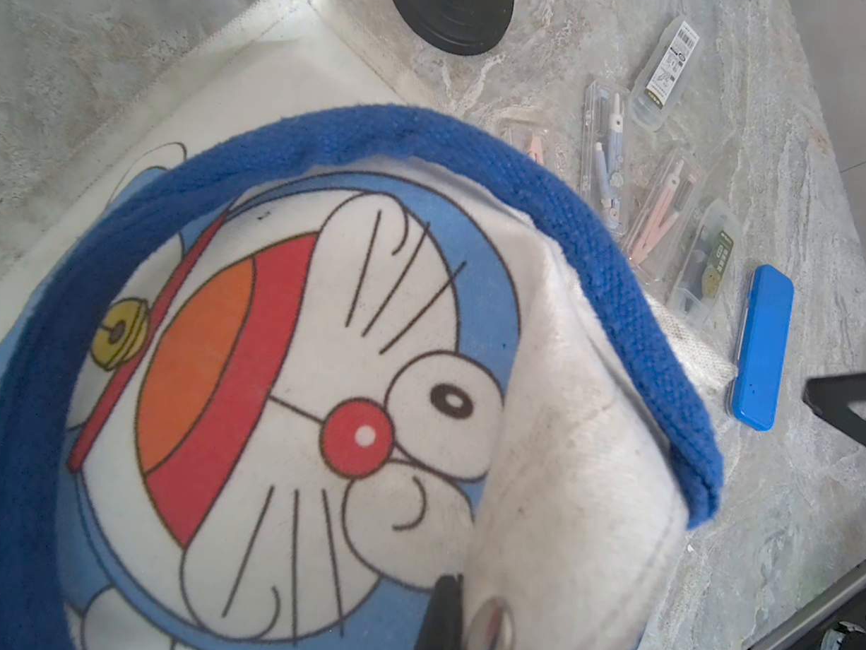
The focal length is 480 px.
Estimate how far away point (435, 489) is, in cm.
12.4
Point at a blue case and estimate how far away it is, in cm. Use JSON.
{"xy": [755, 392], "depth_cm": 45.7}
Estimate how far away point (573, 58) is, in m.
0.446
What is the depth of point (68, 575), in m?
0.125
